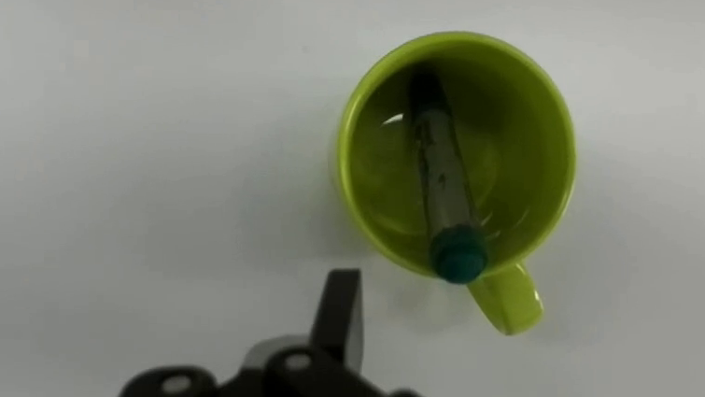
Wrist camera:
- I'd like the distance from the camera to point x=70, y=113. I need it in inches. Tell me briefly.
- Point x=70, y=113 appears at a camera distance of 12.5 in.
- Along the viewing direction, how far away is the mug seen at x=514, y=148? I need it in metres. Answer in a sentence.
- Looking through the camera, the mug seen at x=514, y=148 is about 0.294 m away.
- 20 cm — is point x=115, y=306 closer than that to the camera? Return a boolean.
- False
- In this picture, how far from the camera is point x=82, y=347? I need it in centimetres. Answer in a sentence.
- From where the picture was taken, point x=82, y=347 is about 32.4 cm away.
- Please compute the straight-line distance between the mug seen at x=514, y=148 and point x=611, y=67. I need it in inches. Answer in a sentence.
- The distance separating the mug seen at x=514, y=148 and point x=611, y=67 is roughly 3.2 in.
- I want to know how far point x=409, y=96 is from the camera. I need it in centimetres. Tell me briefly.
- The z-distance from the camera to point x=409, y=96 is 31.4 cm.
